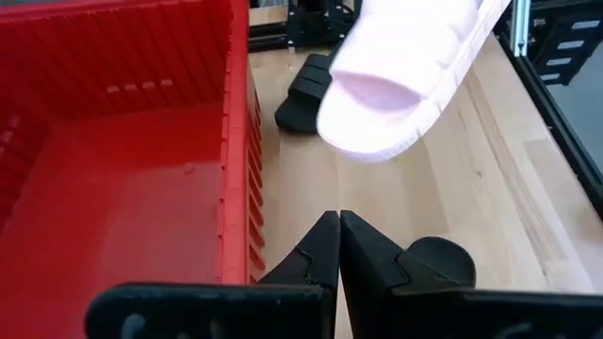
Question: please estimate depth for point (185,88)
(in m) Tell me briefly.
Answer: The distance between the lens and point (185,88) is 0.552 m.

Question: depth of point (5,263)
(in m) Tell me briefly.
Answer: Point (5,263) has a depth from the camera of 0.442 m.

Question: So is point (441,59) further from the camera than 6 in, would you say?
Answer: Yes

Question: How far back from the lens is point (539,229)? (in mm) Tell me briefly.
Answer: The depth of point (539,229) is 392 mm.

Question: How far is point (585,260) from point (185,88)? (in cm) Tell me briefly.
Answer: The straight-line distance between point (585,260) and point (185,88) is 64.3 cm.

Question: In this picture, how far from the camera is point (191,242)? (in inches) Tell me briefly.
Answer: Point (191,242) lies at roughly 17.2 in from the camera.

